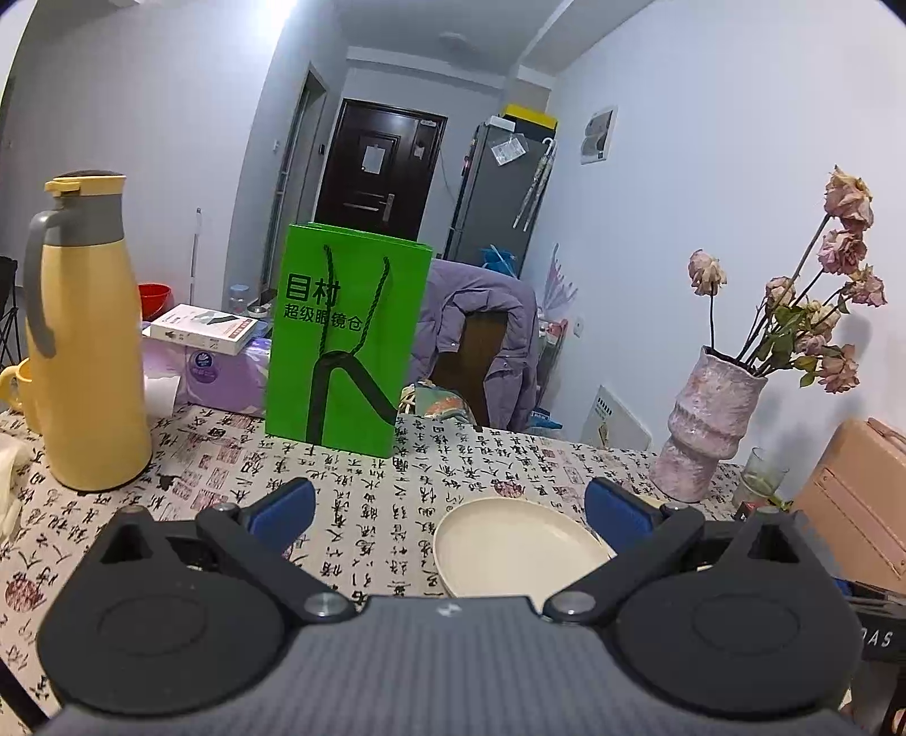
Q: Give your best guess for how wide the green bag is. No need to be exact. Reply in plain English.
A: 17 centimetres wide.
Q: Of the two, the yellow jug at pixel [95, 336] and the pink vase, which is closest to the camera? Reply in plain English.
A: The yellow jug is closer.
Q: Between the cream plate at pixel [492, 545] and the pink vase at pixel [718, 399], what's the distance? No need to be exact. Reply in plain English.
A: Close to 41 centimetres.
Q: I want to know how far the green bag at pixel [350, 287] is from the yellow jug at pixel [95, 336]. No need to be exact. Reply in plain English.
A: Just about 29 centimetres.
